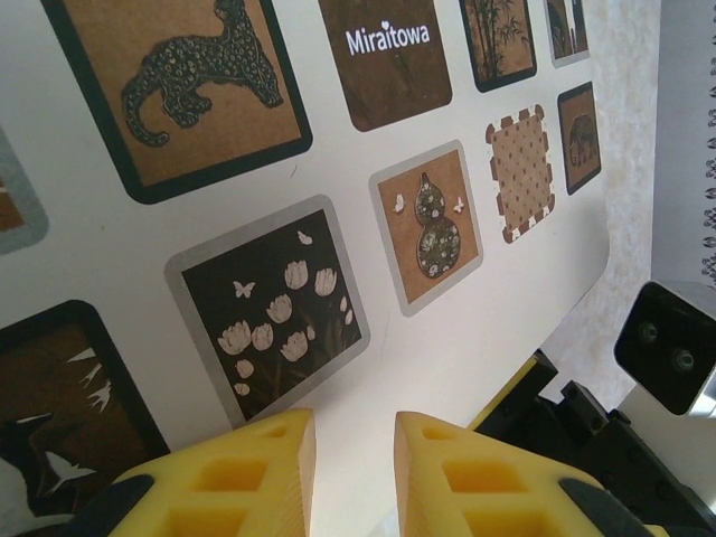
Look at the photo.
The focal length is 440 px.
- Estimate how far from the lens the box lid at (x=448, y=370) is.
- approx. 5.0 inches
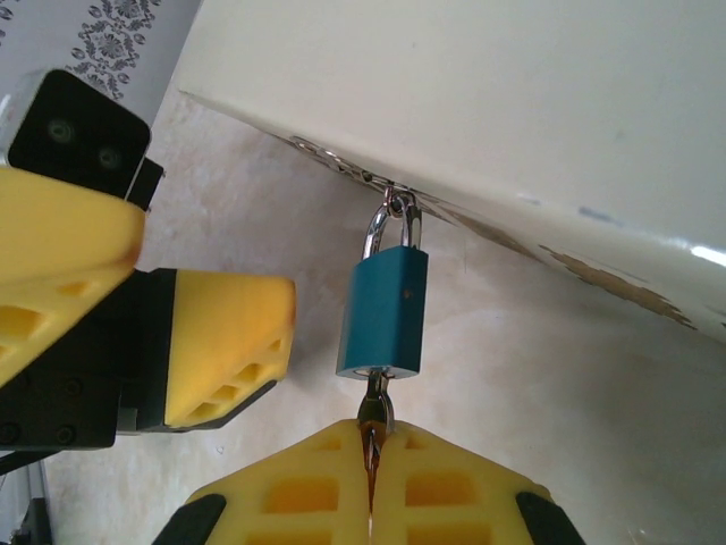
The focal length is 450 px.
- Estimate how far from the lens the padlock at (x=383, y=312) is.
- approx. 3.4 inches
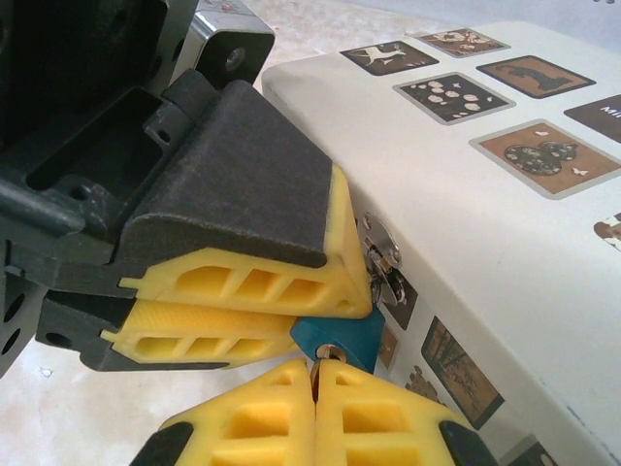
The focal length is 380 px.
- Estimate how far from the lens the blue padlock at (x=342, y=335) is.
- approx. 3.9 inches
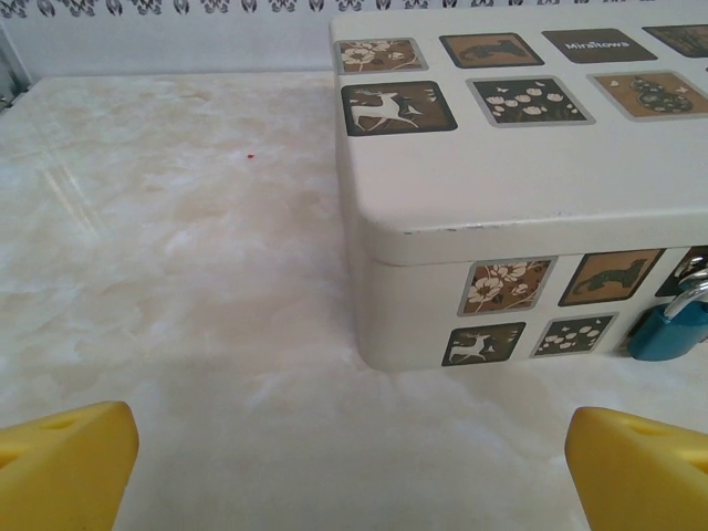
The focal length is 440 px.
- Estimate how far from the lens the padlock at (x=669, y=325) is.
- approx. 6.3 inches
